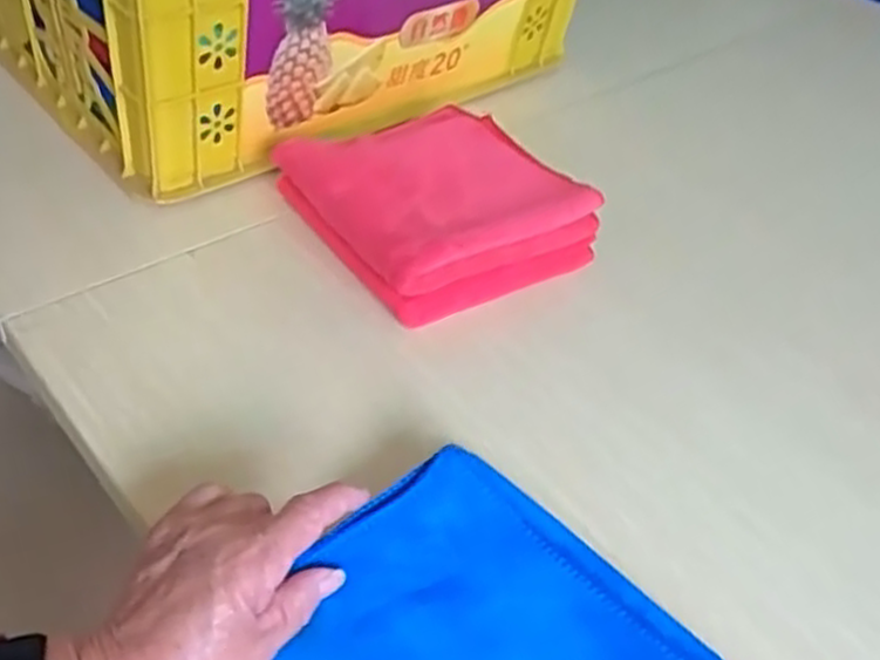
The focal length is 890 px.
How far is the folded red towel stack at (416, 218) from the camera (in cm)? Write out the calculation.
Edge pixels: (326, 243), (596, 190)
True size ≈ 19.6 cm
Size in the image = sqrt((596 - 326)^2 + (243 - 190)^2) = 275 px
Depth = focal length * true size / size in the image = 890 * 19.6 / 275 = 63.4 cm
